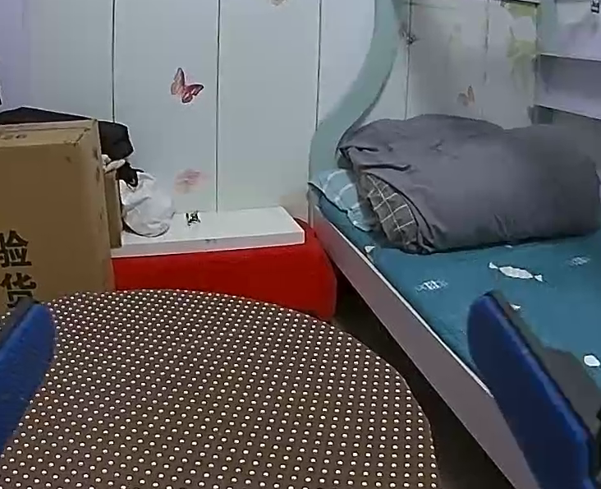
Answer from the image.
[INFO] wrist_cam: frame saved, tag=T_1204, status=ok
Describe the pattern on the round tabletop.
It is covered in rows of small, light dots on a dark brown background.
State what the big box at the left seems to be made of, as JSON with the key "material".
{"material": "cardboard"}
For the surface at (89, 136) and the round table at (172, 431), whose distance to the camera is larger?
surface at (89, 136)
What's the distance from my viewpoint to the surface at (316, 205), in metres? Roughly is fine.
2.0
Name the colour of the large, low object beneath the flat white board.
Bright red
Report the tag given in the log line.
The tag in the log line is T_1204.
